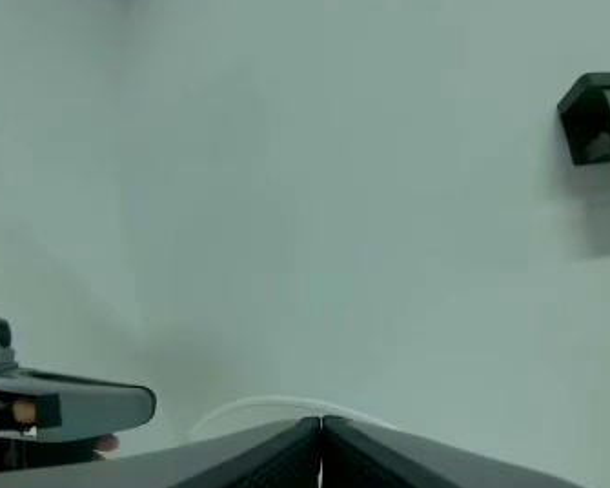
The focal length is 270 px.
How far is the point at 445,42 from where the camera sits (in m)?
0.385

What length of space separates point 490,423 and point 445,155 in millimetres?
453

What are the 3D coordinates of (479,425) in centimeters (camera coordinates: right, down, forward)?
(29.7, 30.4, 35.5)

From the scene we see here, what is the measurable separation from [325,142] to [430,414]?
51.6 cm

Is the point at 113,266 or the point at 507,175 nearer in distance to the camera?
the point at 507,175

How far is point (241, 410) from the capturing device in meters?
0.593

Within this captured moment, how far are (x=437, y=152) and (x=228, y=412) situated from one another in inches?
28.76

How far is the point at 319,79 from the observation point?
1.591 ft

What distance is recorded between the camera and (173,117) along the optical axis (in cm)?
66.6

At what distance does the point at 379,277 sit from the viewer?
0.440 metres

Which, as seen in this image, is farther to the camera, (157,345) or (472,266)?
(157,345)

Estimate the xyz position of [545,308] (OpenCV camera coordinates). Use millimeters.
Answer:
(363, 90, 322)

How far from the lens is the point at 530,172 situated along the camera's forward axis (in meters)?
0.335

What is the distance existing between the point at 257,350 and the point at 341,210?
0.337m

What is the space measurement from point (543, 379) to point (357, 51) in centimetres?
64.7

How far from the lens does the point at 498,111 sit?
0.354 m

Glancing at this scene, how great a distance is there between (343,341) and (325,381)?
0.095m

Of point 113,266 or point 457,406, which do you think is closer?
point 457,406

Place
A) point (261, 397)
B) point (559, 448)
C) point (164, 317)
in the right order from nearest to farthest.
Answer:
point (559, 448) < point (261, 397) < point (164, 317)

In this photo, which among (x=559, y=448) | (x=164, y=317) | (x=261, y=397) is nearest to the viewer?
(x=559, y=448)

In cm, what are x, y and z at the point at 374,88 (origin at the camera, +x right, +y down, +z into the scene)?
(11.5, -27.1, 44.1)

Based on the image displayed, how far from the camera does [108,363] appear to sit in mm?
643

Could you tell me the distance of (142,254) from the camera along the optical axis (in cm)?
73.2
